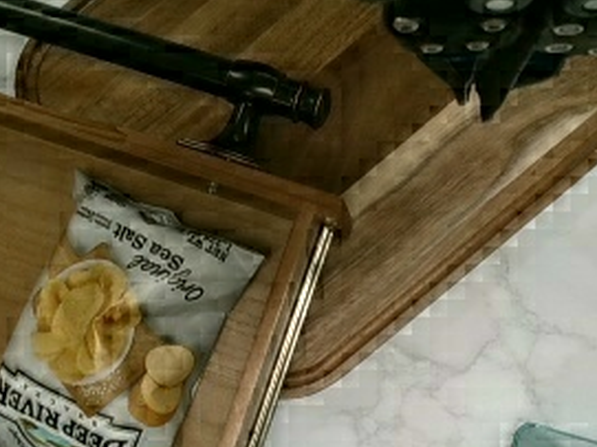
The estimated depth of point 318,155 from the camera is 446 mm.
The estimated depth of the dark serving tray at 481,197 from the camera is 430 mm.
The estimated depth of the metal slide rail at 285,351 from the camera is 373 mm.
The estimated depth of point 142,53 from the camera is 394 mm.
